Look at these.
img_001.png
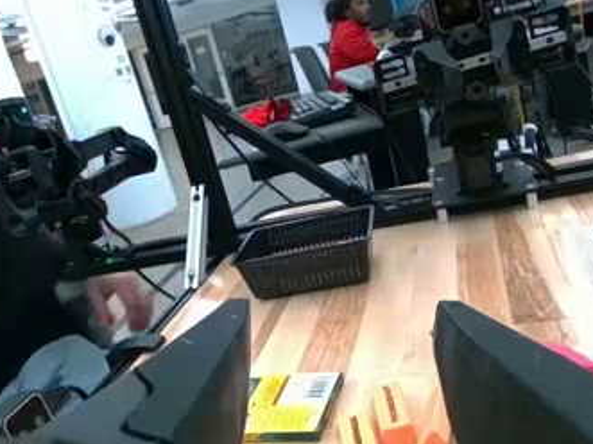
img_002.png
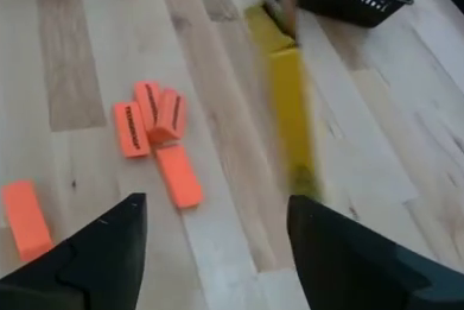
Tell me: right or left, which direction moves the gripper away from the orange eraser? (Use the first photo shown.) Left
